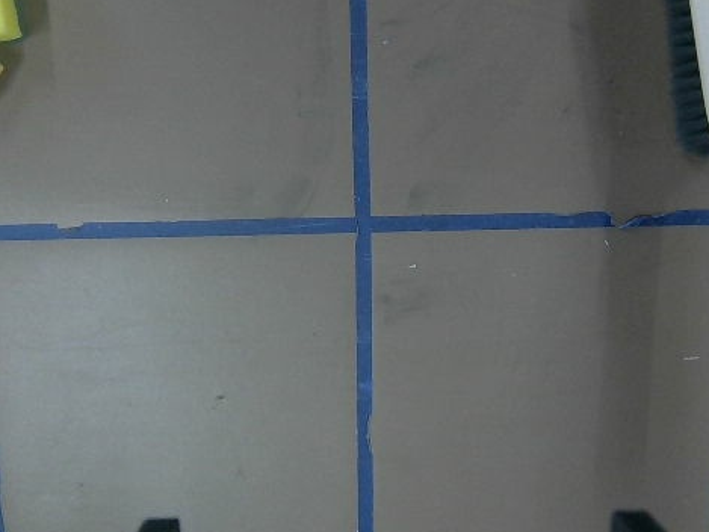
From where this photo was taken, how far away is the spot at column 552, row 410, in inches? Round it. Approximately 18 in.
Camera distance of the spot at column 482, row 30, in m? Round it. 0.42 m or so.
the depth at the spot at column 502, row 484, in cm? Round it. I'd say 46 cm.
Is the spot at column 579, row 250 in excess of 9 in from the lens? yes
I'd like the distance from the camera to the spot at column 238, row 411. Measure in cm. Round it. Around 45 cm.
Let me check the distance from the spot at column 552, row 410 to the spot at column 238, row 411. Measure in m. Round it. I'd say 0.20 m.
